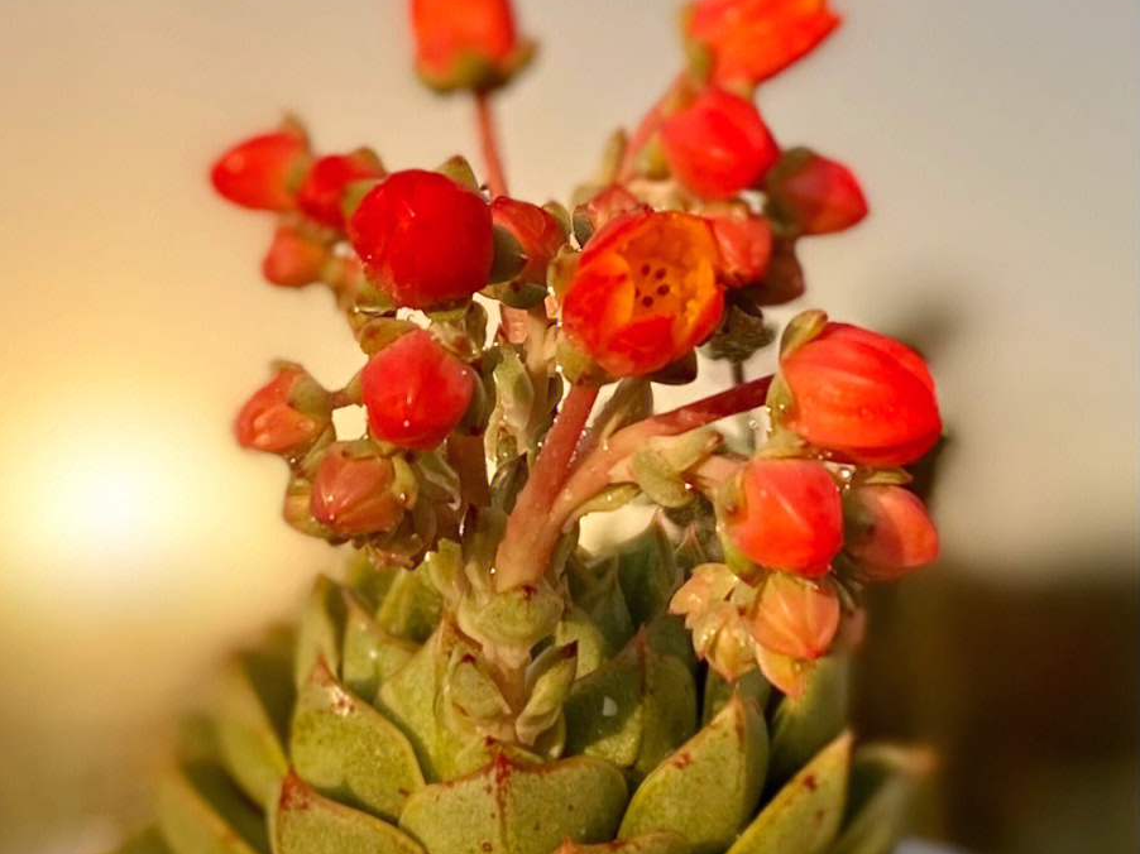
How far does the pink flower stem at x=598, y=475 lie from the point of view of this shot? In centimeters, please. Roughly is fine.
15cm.

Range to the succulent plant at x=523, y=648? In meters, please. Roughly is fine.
0.15m.

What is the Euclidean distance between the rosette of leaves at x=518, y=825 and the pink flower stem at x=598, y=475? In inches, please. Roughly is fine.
1in.

